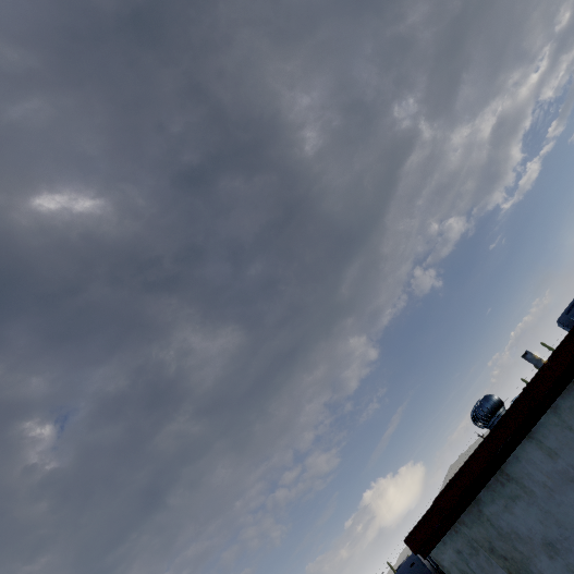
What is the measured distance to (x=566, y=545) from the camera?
9.67ft

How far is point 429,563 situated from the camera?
10.7 m

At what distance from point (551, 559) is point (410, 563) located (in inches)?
406

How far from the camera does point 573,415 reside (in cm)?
310

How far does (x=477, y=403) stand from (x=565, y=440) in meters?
2.57

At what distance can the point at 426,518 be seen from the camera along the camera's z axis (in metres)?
3.67

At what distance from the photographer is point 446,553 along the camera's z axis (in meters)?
3.55

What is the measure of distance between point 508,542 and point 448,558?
659mm

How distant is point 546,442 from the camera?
3193 millimetres

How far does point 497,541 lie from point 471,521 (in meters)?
0.27

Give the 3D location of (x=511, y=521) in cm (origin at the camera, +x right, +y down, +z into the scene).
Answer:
(225, 232, 324)

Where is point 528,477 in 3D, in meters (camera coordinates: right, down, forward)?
(2.42, 1.88, 3.22)

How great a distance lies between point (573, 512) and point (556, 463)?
1.35 feet

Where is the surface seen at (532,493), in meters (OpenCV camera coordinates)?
(2.42, 2.02, 3.18)

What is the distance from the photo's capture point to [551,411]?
3.21 metres

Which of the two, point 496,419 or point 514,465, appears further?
point 496,419

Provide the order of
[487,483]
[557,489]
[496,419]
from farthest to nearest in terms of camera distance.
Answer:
[496,419] → [487,483] → [557,489]

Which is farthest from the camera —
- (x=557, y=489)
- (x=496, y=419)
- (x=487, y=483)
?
(x=496, y=419)

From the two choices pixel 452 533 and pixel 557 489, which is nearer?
pixel 557 489

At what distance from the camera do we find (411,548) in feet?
12.2

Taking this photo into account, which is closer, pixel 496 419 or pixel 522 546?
pixel 522 546

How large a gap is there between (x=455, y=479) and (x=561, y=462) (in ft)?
3.29

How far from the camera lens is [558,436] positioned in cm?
314
